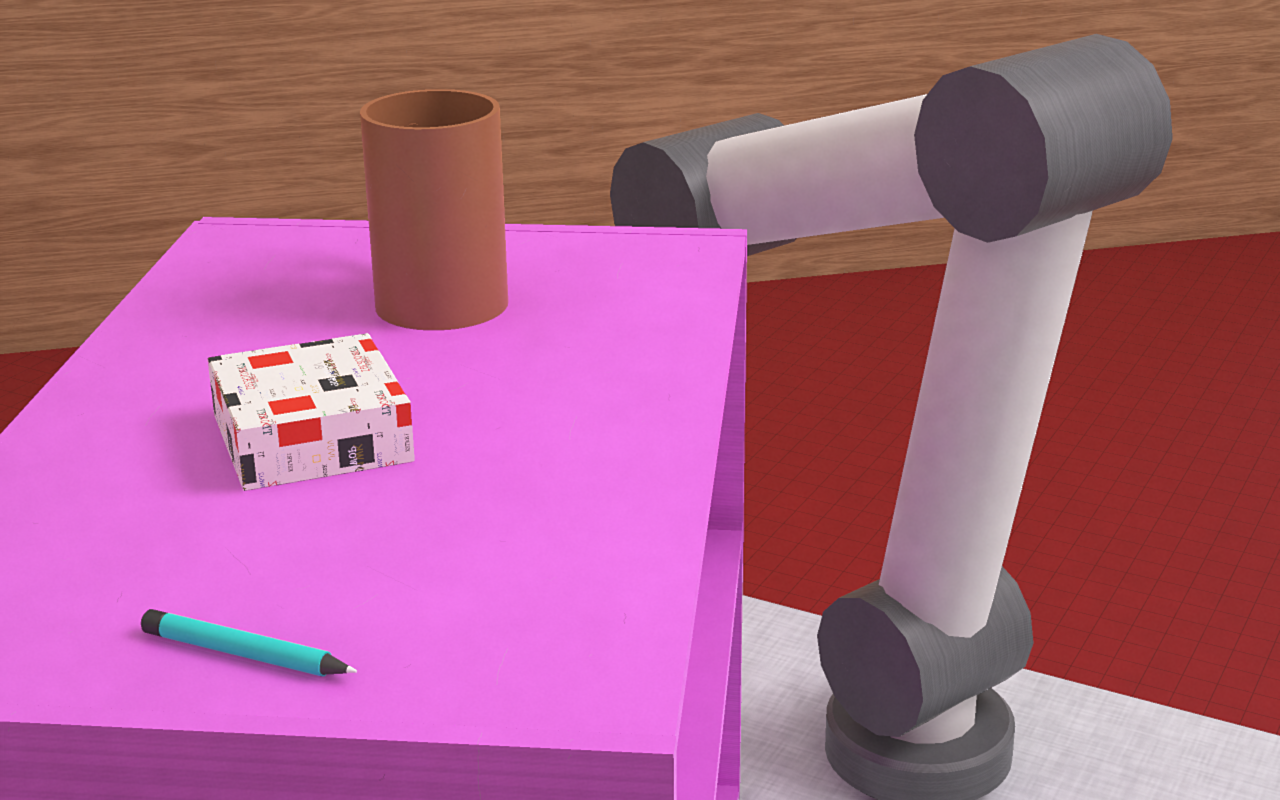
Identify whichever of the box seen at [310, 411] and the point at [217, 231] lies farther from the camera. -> The point at [217, 231]
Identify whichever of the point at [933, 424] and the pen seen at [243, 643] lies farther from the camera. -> The point at [933, 424]
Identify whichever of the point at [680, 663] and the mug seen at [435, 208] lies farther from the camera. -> The mug seen at [435, 208]
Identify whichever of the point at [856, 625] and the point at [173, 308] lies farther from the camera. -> The point at [856, 625]
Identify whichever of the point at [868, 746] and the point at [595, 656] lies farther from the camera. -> The point at [868, 746]
